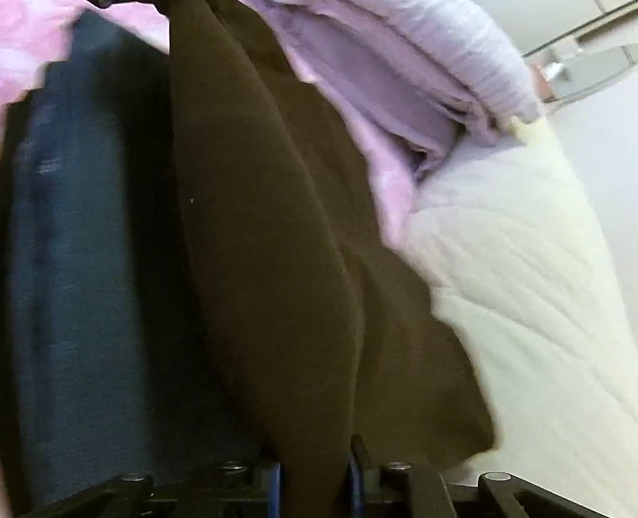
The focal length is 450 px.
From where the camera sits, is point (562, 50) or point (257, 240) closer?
point (257, 240)

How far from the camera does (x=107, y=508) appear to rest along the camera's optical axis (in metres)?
0.07

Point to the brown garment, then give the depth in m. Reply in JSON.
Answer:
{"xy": [279, 256], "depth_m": 0.119}

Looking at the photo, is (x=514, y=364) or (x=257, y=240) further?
(x=514, y=364)

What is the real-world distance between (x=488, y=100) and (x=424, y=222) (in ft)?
0.84

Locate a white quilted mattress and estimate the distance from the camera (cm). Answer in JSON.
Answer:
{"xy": [528, 294], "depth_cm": 40.2}

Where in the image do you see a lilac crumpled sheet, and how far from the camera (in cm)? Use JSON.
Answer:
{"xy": [376, 38], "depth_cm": 68.0}

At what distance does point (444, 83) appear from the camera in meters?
0.69

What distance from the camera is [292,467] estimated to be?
105 millimetres

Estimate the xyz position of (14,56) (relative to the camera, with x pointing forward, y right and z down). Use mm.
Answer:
(314, -267, -198)

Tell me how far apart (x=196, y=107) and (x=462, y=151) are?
70.6 centimetres

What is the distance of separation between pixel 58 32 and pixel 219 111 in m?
0.38

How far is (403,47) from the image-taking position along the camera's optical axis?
674 mm

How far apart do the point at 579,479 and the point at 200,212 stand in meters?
0.28

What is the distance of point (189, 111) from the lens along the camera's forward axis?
0.444 ft

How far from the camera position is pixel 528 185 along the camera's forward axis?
57.9cm

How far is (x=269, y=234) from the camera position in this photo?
0.12 m

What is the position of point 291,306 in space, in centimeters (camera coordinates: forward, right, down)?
(11.6, -0.7, 1.2)

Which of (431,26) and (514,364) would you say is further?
(431,26)

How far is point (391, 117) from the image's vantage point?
0.76 metres
